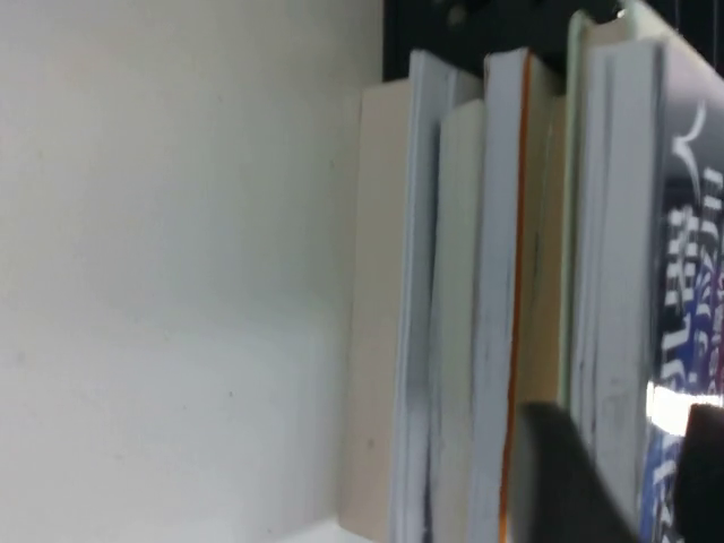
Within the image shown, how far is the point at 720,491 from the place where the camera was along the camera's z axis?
104mm

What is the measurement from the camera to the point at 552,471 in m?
0.09

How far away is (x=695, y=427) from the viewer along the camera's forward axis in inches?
4.31

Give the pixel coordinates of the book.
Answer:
[689, 283]

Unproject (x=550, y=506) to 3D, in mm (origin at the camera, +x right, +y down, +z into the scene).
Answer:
(22, 26, 80)

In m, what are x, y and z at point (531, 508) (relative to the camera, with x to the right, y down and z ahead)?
(0.020, 0.027, 0.081)

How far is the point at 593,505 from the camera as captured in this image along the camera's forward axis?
0.262 ft

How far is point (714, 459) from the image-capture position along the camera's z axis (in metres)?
0.10

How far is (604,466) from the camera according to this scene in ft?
0.69

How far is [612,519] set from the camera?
0.253 ft

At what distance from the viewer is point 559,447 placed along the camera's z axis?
0.09 meters
